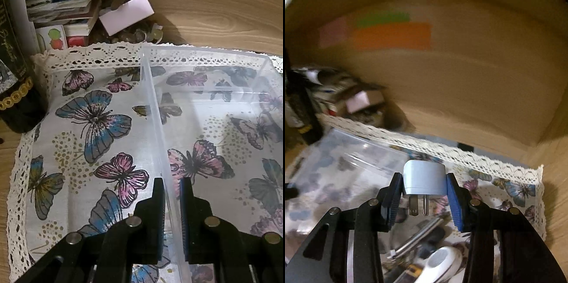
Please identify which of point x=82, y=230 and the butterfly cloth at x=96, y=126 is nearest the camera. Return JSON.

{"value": "point x=82, y=230"}

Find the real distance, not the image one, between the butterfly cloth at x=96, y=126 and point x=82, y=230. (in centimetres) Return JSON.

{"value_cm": 11.6}

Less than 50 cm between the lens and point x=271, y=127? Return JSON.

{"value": true}

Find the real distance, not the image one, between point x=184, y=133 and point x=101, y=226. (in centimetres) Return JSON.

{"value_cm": 13.5}

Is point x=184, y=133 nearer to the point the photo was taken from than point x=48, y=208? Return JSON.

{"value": false}

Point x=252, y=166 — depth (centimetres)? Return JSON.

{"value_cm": 19.5}

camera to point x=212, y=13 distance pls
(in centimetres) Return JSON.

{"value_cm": 29.4}

